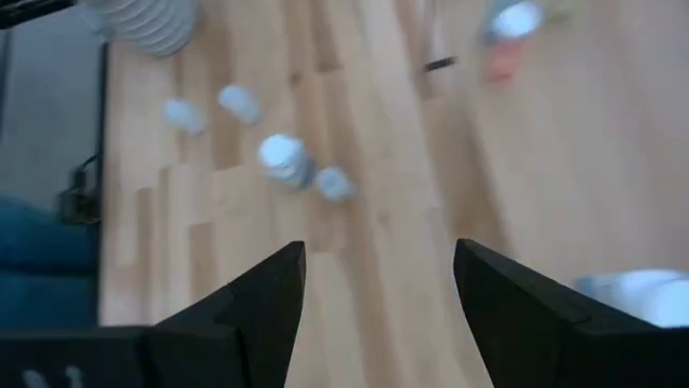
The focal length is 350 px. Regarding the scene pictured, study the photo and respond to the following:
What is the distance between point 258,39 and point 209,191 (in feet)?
0.852

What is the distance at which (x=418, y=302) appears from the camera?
1.370 feet

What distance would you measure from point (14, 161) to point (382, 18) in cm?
180.7

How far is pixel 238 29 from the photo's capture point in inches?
22.71

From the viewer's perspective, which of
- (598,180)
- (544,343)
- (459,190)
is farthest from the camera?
(459,190)

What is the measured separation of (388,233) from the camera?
1.458ft

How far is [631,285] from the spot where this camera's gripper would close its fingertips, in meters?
0.212

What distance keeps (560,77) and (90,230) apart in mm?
631

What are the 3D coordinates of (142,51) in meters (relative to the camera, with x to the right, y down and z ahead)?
(-0.349, -0.244, 0.580)

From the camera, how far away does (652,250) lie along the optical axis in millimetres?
255

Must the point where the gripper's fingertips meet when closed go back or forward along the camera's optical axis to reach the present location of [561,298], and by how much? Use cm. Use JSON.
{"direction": "back", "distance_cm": 4.2}

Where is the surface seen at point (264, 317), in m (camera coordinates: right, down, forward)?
(-0.017, 0.024, 0.069)

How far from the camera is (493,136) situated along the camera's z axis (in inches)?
11.82

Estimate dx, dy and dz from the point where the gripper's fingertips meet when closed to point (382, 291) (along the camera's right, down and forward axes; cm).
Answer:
(2.9, 9.8, 31.9)

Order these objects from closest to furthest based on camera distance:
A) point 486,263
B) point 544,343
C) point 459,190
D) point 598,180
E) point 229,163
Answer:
point 544,343, point 486,263, point 598,180, point 459,190, point 229,163

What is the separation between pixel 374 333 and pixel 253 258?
18.6 centimetres

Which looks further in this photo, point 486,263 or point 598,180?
point 598,180

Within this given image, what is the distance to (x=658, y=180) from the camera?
0.871 feet

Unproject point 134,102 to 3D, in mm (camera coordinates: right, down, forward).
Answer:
(-362, -157, 579)

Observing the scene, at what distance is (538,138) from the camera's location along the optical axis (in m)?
0.292

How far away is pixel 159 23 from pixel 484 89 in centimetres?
50.1

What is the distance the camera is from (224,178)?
1.671ft

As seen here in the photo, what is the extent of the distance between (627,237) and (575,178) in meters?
0.056

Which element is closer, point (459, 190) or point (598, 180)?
point (598, 180)

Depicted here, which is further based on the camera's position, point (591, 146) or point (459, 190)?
point (459, 190)

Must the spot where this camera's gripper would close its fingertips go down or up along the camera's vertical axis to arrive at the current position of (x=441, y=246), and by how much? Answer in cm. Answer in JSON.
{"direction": "down", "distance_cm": 4.2}

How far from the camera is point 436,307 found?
412 millimetres
